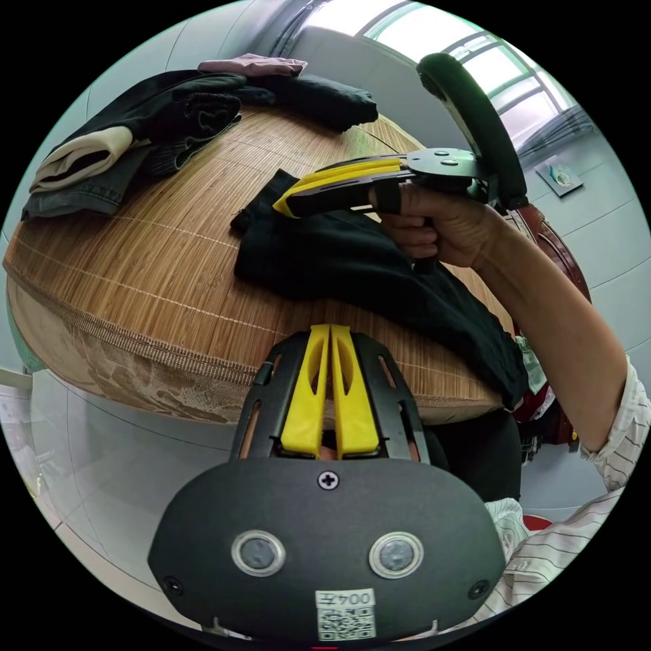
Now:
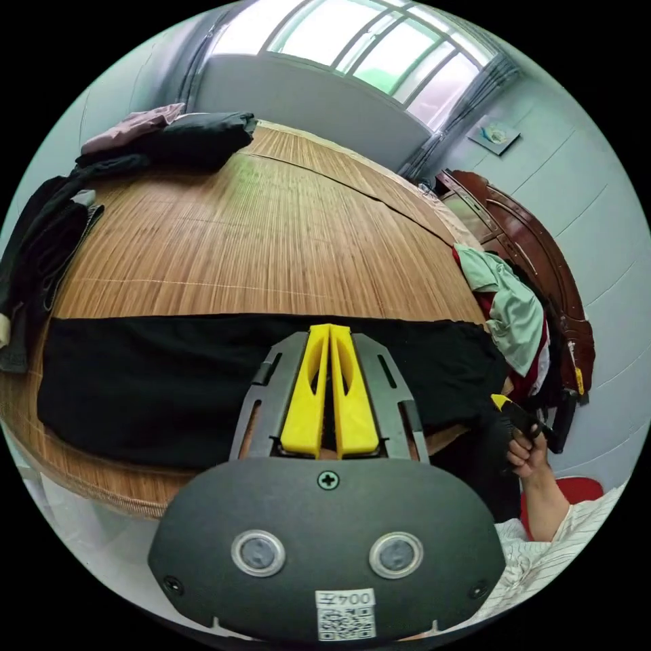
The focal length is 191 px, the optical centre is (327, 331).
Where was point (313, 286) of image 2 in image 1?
hidden
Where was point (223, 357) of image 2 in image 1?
[381, 268]
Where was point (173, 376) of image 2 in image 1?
[345, 264]
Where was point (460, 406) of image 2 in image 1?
[496, 379]
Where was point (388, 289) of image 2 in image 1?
[461, 275]
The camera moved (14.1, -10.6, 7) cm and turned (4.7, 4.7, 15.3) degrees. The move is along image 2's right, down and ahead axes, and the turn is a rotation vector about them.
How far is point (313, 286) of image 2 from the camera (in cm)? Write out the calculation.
In image 1: hidden, so can't triangulate
Depth by eye ≈ 29.7 cm
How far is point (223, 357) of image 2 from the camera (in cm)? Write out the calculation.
In image 1: (381, 268)
Lens distortion: too large to triangulate
Depth by eye ≈ 18.6 cm
